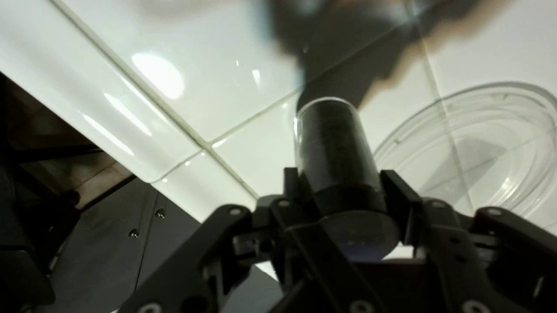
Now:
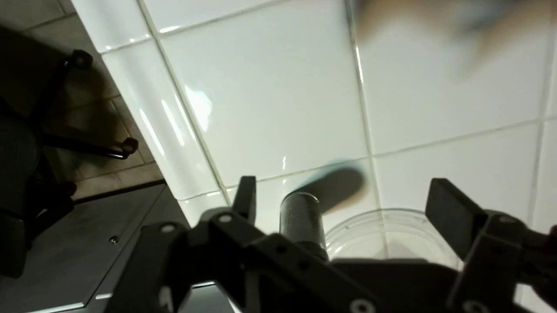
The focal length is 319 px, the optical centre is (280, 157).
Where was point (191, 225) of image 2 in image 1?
[185, 209]
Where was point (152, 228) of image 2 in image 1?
on the gripper
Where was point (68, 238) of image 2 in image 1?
[90, 245]
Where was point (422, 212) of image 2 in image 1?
[501, 83]
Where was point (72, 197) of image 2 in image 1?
[77, 205]
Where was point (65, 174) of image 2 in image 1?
[61, 185]
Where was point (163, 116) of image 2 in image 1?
[59, 63]
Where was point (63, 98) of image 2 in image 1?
[17, 107]
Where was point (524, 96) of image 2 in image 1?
out of view
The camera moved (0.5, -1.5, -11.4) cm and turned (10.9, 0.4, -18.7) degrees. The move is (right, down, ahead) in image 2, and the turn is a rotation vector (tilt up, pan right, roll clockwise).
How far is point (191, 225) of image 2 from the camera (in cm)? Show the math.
Match in image 1: (185, 209)
Lens distortion: small
Corrected for the turn = (185, 209) rotated by (-10.9, -0.4, 18.7) degrees = (156, 237)
Disparity in x = 156 - 191 = -35 px
Pixels from centre = 156 - 280 = -124 px
Depth = (focal length × move right - pixels from centre × move ahead) / disparity = (319 × 0.5 - (-124) × (-11.4)) / (-35) = (159.5 - 1413.6) / (-35) = -1254.1 / (-35) = 35.8 cm
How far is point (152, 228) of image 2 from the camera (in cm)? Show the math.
Match in image 1: it moves with the camera, so can't triangulate
Estimated depth ≈ 10.8 cm
